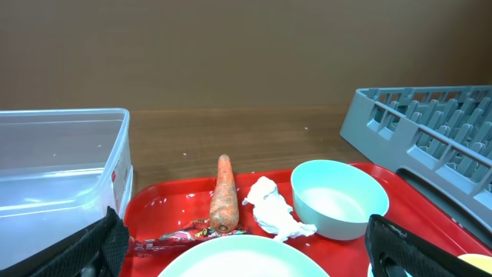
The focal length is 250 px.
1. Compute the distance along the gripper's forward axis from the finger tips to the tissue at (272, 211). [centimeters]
Something like 15.9cm.
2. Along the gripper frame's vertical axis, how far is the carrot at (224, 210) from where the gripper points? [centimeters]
Move 12.6cm down.
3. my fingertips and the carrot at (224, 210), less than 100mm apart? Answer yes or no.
no
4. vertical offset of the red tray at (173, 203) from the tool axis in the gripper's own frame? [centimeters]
Move the gripper 15.0cm down.
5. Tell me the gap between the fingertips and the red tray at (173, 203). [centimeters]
26.0cm from the fingertips.
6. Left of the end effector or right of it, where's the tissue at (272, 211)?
Hmm, right.
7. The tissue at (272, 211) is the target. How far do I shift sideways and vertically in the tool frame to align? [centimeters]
It's 3.1cm right and 13.5cm down in the gripper's frame.
